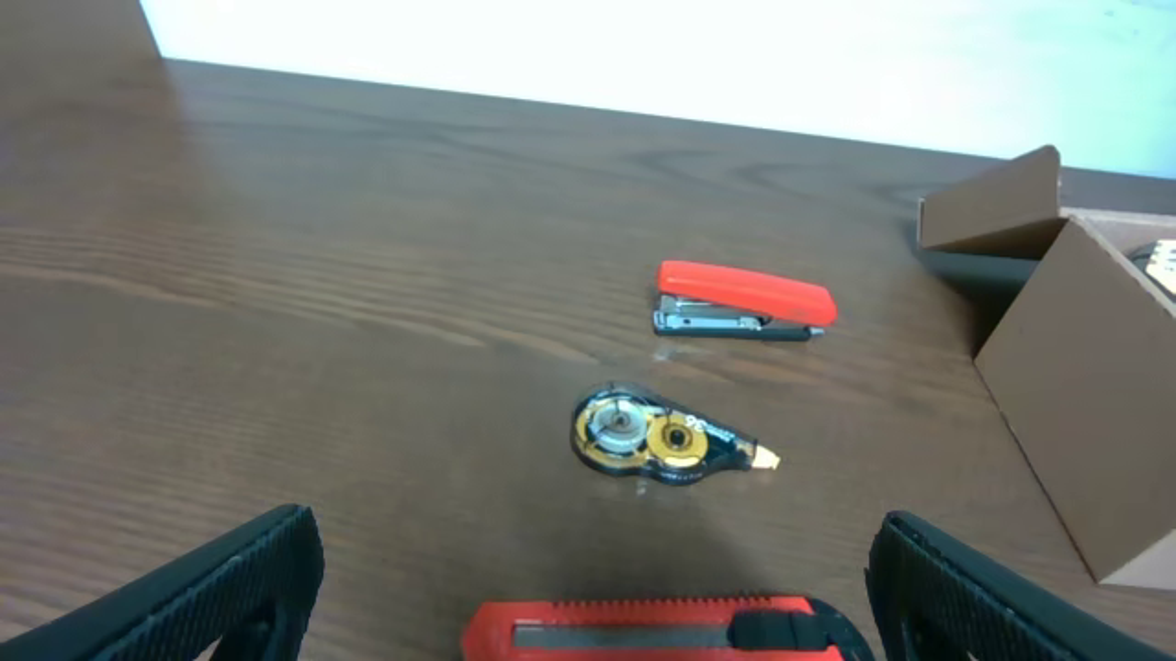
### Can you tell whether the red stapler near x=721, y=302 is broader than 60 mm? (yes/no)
No.

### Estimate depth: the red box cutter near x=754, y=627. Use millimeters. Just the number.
215

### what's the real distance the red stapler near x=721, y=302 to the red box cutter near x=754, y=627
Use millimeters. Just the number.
173

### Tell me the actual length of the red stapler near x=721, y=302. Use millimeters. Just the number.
97

